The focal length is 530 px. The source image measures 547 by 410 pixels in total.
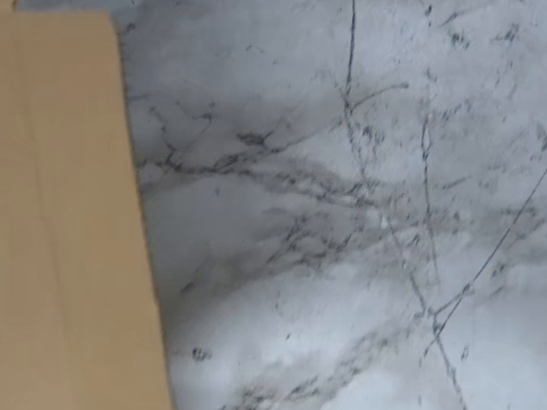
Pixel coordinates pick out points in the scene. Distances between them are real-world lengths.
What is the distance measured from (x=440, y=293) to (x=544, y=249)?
0.140 ft

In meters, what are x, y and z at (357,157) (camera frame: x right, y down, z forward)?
(0.038, -0.018, 0.231)

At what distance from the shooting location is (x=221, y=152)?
10.07 inches

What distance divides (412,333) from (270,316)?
6.0 cm

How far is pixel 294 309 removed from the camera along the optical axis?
22.0cm

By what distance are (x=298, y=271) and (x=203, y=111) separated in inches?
3.49

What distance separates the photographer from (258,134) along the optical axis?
252 mm

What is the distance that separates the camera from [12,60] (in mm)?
178

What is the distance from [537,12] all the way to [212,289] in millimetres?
176

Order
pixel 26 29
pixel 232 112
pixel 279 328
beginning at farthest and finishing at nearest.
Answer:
pixel 232 112, pixel 279 328, pixel 26 29

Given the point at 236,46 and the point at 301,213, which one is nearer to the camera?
the point at 301,213

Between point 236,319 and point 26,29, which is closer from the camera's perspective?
point 26,29

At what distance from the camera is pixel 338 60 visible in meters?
0.249

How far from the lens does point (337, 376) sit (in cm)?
20.5

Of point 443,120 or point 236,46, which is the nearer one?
point 443,120

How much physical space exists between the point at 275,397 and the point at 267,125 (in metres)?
0.113

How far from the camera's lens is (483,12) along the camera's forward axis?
231 millimetres

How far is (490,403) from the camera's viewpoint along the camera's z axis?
0.181 m

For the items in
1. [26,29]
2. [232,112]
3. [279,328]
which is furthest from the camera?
[232,112]

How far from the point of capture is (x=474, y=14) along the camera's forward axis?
0.232m

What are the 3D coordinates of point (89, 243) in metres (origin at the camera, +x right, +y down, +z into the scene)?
(-0.054, 0.012, 0.167)

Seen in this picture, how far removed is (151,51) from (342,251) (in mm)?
141

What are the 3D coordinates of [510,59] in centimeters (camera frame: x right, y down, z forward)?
(10.0, -5.6, 22.1)
